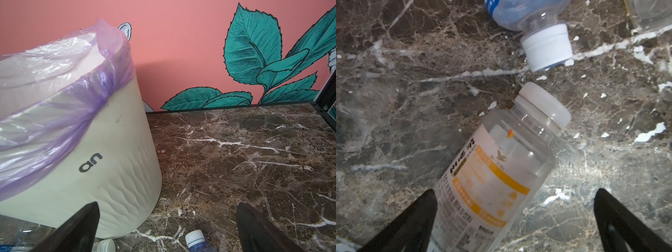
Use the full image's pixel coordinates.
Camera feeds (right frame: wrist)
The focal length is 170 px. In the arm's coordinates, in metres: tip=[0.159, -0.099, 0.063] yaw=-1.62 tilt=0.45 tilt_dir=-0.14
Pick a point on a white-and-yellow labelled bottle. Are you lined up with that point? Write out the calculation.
White-and-yellow labelled bottle: at (494, 172)
Where the gripper would land: (512, 198)
Gap right in the image ≈ -0.011 m
Gap up in the image ≈ 0.013 m
Image right, in the arm's axes = (cos(yaw), sin(yaw)) = (cos(-1.62), sin(-1.62)) = (-0.049, -0.999)
Image up, in the arm's axes = (-sin(yaw), cos(yaw)) = (0.999, -0.049)
Move = gap right · image right + gap up · image up = -0.011 · (-0.049, -0.999) + 0.013 · (0.999, -0.049) = (0.014, 0.010) m
Goal = tip + move = (0.159, -0.099) + (0.014, 0.010) = (0.173, -0.089) m
Distance to move = √(0.014² + 0.010²) = 0.017 m
Lined up (within 0.02 m)? 0.017 < 0.02, so yes
